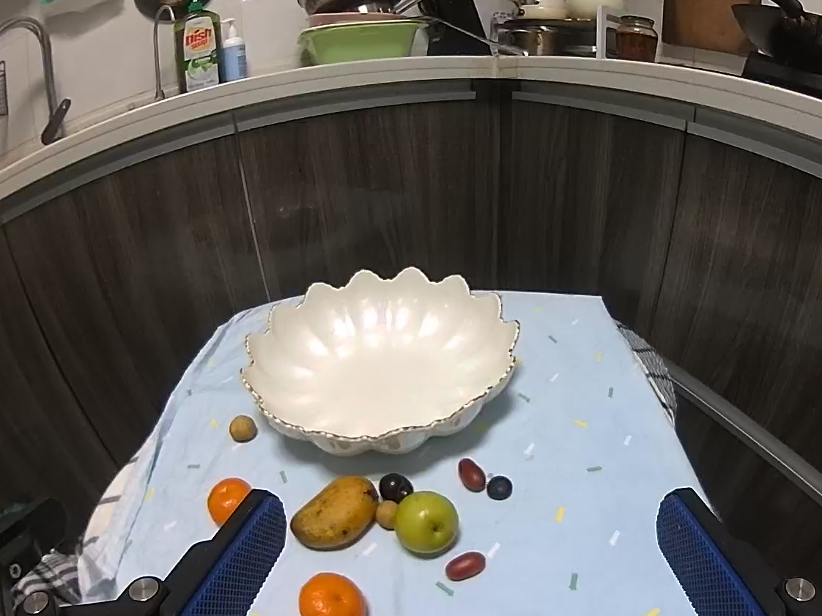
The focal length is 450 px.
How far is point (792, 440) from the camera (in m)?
0.44
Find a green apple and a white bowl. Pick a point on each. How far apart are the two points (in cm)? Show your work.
Green apple: pixel (425, 521), depth ≈ 30.7 cm
White bowl: pixel (376, 362), depth ≈ 51.1 cm
Difference in the image plane ≈ 13.5 cm
Depth difference = 51.1 - 30.7 = 20.4 cm
Straight-line distance = √(difference in the image plane² + depth difference²) = √(13.5² + 20.4²) = 24.5 cm
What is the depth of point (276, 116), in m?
0.53
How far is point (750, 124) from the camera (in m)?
0.36
